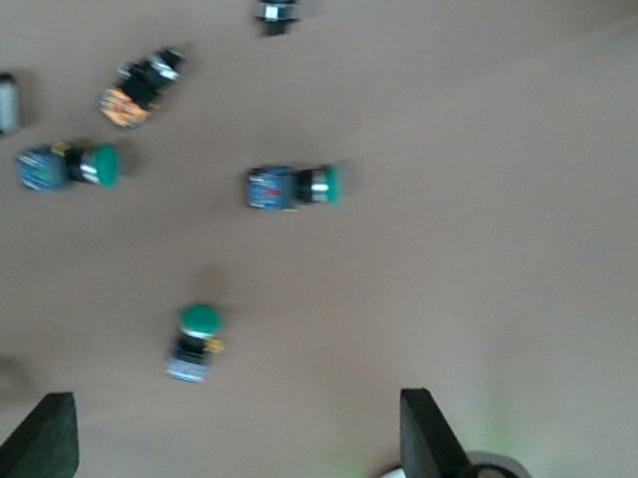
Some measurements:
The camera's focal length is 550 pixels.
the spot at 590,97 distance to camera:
50.6 cm.
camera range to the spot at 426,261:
56.5 cm.
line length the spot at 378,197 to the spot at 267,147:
11.6 cm.
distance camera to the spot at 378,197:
52.8 cm.
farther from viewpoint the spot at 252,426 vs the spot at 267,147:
The spot at 252,426.
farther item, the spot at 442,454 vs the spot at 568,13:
The spot at 568,13.
